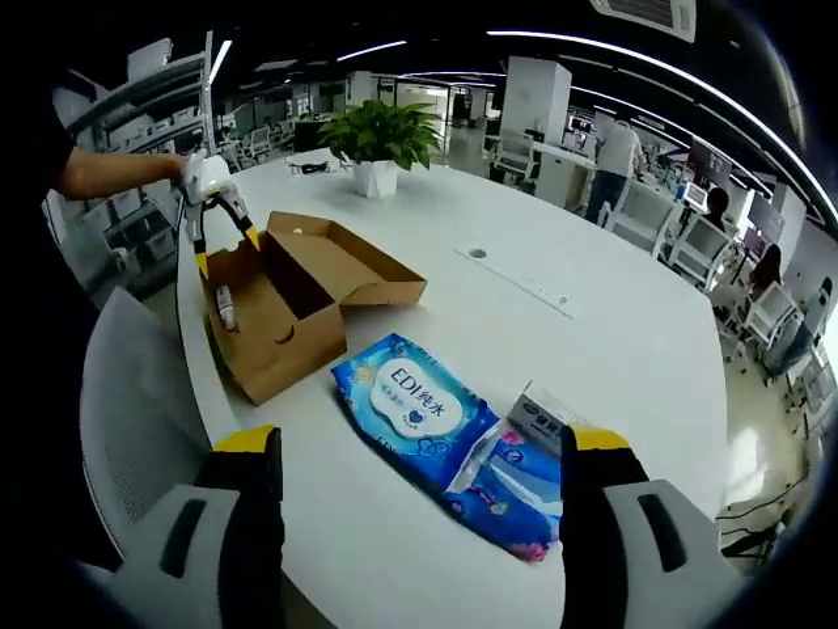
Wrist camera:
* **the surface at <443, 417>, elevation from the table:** 3.5 centimetres.
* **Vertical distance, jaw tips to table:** 17.9 centimetres.
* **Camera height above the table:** 30.6 centimetres.
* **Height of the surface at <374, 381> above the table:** 3.3 centimetres.
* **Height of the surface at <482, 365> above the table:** 0.0 centimetres.
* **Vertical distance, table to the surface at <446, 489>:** 2.9 centimetres.
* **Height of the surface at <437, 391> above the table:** 3.6 centimetres.
